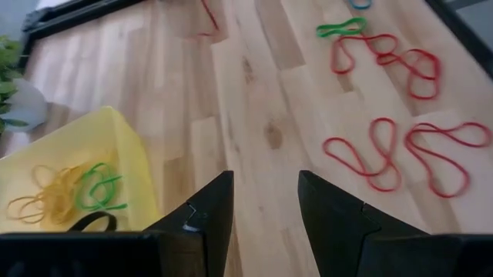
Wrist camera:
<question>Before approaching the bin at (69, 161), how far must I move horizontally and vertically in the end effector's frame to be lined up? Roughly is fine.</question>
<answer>Left: 11 inches / down: 4 inches.</answer>
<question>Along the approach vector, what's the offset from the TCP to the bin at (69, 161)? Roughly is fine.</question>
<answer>9 inches.</answer>
